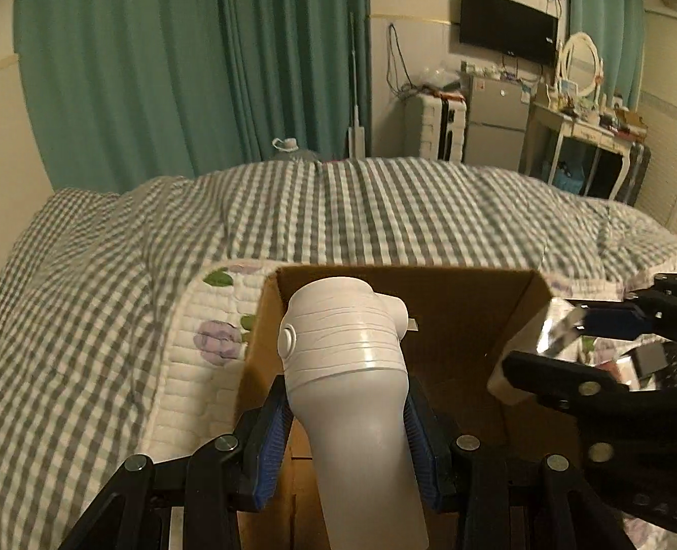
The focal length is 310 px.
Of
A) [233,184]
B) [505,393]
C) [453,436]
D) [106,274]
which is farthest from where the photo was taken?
[233,184]

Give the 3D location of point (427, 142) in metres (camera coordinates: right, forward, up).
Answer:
(0.499, 1.628, 0.769)

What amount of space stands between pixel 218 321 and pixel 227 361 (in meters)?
0.040

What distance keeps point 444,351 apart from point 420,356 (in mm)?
22

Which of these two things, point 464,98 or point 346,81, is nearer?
point 464,98

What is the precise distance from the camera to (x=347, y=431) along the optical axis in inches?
3.28

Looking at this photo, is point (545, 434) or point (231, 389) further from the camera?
point (231, 389)

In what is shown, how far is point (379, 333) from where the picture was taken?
0.322ft

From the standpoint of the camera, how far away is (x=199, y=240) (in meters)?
0.349

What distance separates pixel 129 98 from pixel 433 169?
43.86 inches

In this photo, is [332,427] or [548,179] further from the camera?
[548,179]

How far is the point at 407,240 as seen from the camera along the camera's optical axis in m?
0.356

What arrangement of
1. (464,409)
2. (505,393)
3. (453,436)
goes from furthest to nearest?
(464,409)
(505,393)
(453,436)

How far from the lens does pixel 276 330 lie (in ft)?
0.607

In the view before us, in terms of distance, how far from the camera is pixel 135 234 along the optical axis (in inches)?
14.58

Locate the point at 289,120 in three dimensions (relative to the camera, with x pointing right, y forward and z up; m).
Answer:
(-0.345, 1.990, 1.091)

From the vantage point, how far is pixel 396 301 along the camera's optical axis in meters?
0.116

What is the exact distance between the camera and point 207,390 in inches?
9.12

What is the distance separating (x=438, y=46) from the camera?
1554 millimetres

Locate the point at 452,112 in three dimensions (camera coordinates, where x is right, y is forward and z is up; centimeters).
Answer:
(62.1, 149.5, 92.3)

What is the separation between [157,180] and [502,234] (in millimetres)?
612

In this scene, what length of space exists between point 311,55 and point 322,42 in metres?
0.124
